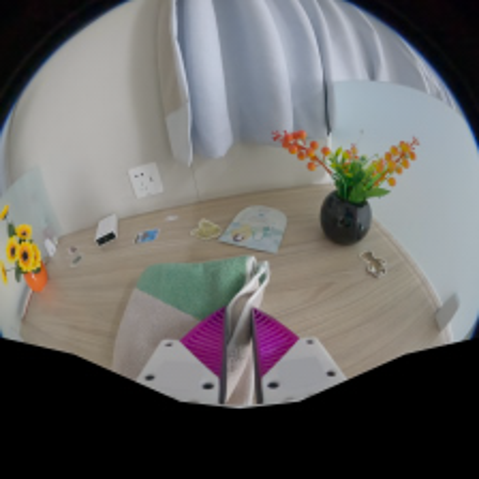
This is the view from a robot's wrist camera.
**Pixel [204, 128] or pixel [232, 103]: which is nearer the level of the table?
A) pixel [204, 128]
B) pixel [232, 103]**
A

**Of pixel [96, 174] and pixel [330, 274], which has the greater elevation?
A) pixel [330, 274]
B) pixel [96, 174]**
B

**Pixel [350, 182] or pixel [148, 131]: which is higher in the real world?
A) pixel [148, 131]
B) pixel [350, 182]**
A

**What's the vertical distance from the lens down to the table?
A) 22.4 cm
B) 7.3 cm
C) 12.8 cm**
A

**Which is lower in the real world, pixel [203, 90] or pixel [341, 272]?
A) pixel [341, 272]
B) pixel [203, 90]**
A

